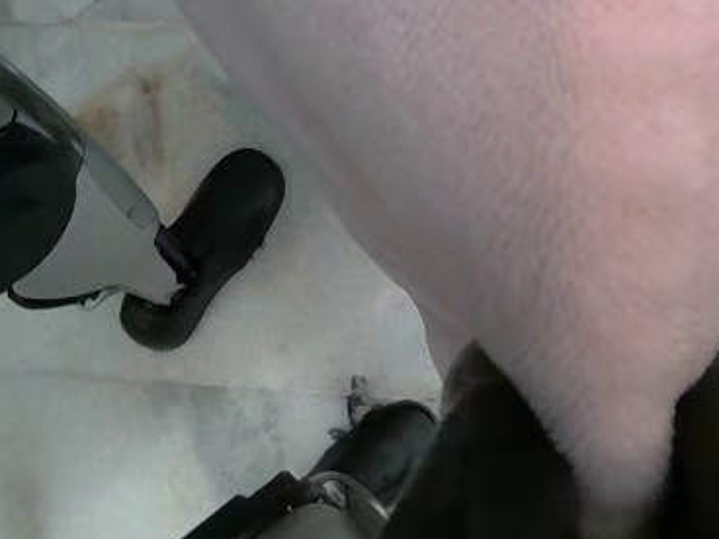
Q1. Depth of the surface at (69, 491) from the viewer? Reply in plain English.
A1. The surface at (69, 491) appears at a camera distance of 0.719m.

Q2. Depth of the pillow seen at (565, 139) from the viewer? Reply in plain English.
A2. The pillow seen at (565, 139) appears at a camera distance of 0.057m.

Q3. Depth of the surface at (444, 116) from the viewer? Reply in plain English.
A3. The surface at (444, 116) appears at a camera distance of 0.061m.

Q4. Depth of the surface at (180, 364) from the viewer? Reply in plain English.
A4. The surface at (180, 364) appears at a camera distance of 0.700m.

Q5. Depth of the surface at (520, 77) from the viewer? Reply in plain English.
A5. The surface at (520, 77) appears at a camera distance of 0.058m.

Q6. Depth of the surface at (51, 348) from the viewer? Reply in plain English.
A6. The surface at (51, 348) appears at a camera distance of 0.729m.

